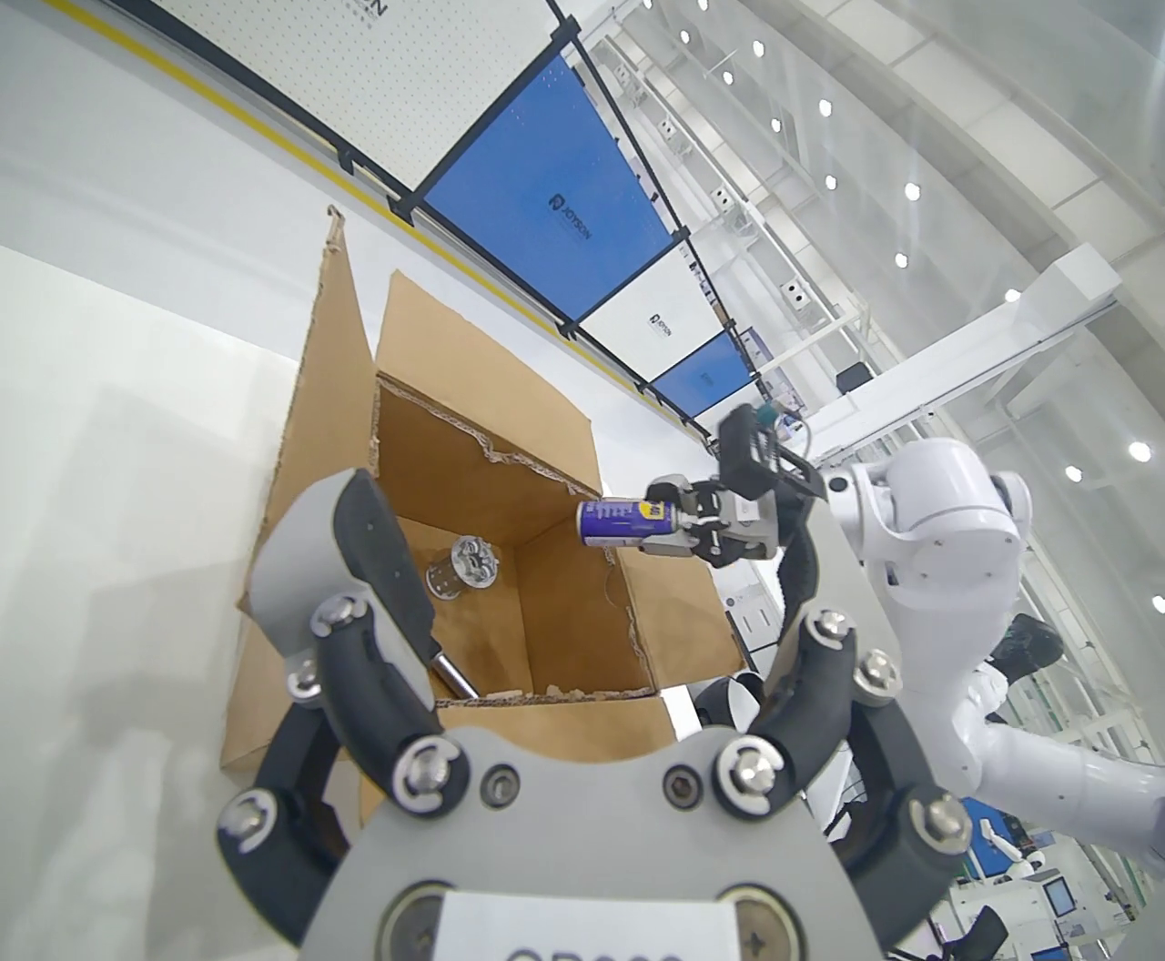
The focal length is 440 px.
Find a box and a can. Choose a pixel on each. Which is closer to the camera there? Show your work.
Box: at (568, 649), depth ≈ 49.2 cm
Can: at (604, 521), depth ≈ 41.7 cm
Depths: 41.7 < 49.2
Answer: can
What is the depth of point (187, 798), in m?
0.24
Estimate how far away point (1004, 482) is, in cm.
30.9
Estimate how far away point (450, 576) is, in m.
0.44
